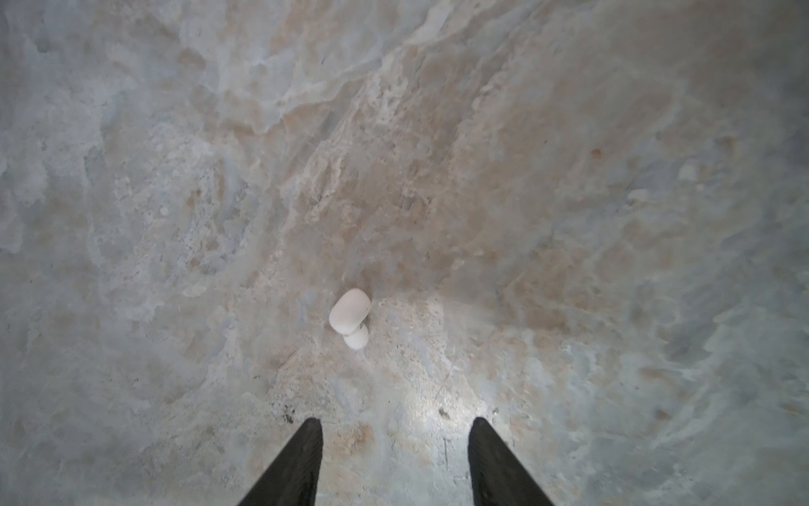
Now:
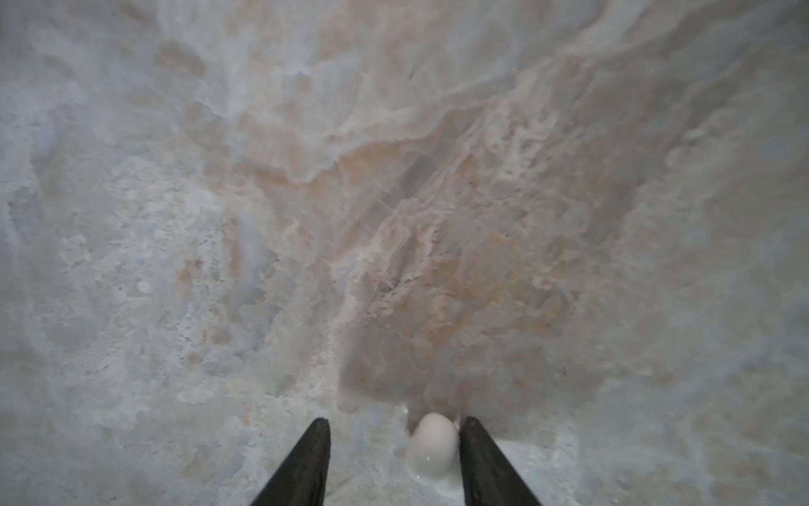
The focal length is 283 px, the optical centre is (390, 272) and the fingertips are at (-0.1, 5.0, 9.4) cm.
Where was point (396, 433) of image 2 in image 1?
[324, 311]
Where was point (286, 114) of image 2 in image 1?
[252, 89]
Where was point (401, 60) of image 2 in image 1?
[316, 52]
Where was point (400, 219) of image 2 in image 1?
[321, 154]
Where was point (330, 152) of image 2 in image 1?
[278, 112]
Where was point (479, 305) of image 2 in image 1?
[371, 210]
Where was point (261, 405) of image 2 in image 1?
[237, 295]
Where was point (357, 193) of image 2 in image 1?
[294, 138]
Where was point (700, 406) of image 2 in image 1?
[516, 276]
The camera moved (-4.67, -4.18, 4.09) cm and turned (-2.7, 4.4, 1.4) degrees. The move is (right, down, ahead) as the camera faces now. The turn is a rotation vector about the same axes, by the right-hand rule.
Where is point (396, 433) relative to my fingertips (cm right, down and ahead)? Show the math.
In image 1: (324, 311)
Lens distortion: small
Without the rotation = (324, 311) rotated by (2.7, -4.4, -1.4) degrees = (302, 300)
Disparity in y = 300 - 433 = -133 px
Pixels from centre = 300 - 272 = 28 px
Depth = (focal length * move down - pixels from centre * move ahead) / disparity = (283 * (-4.18) - 28 * 4.09) / (-133) = (-1182.94 - 114.52) / (-133) = -1297.46 / (-133) = 9.8 cm
Right of the camera ≈ 0.2 cm
Down from the camera ≈ 5.2 cm
From the fingertips = (right, down, depth) - fingertips = (0.2, 5.2, 9.8) - (-0.1, 5.0, 9.4) = (0.3, 0.2, 0.4) cm
Between the fingers? yes
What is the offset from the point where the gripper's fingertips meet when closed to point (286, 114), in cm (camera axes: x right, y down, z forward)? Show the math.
In image 1: (252, 89)
Lens distortion: small
Without the rotation = (252, 89) rotated by (2.7, -4.4, -1.4) degrees = (214, 65)
Disparity in x = 214 - 286 = -72 px
Pixels from centre = 214 - 390 = -176 px
Depth = (focal length * move right - pixels from centre * move ahead) / disparity = (283 * (-4.67) - (-176) * 4.09) / (-72) = (-1321.61 - (-719.84)) / (-72) = -601.77 / (-72) = 8.4 cm
Right of the camera ≈ -3.1 cm
Down from the camera ≈ -4.4 cm
From the fingertips = (right, down, depth) - fingertips = (-3.1, -4.4, 8.4) - (-0.1, 5.0, 9.4) = (-3.0, -9.4, -1.0) cm
Between the fingers? no
